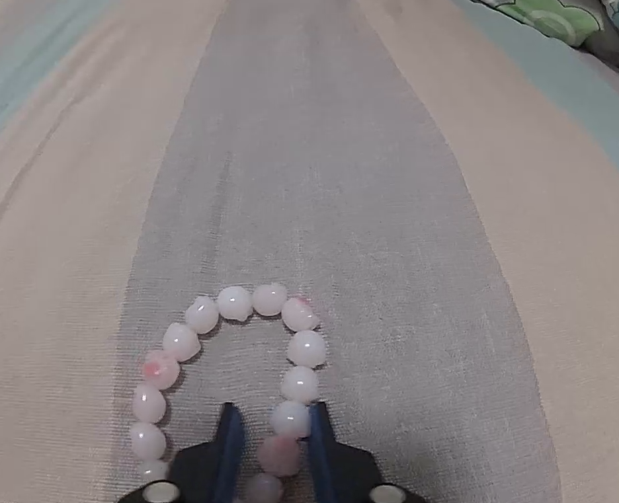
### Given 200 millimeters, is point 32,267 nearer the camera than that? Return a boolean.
true

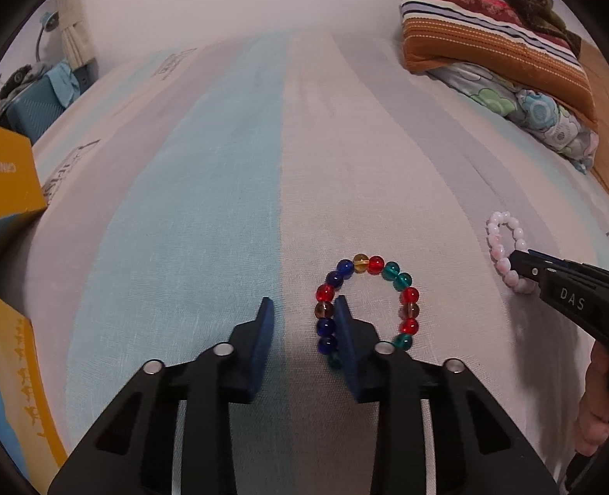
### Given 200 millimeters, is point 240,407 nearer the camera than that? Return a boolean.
true

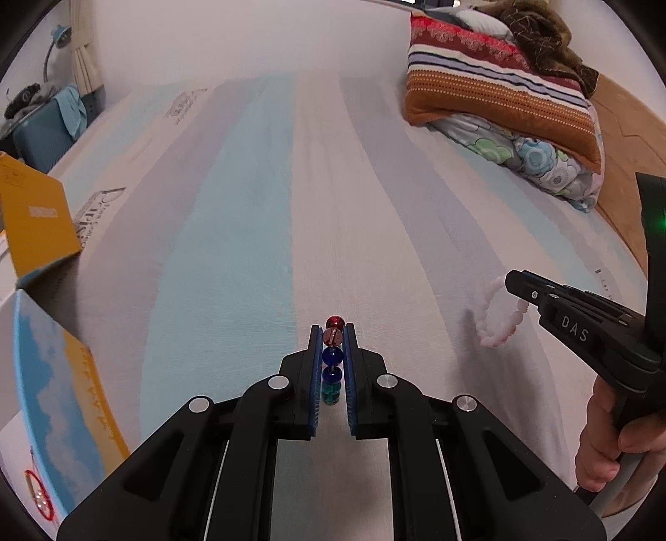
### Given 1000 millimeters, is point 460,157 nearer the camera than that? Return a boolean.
true

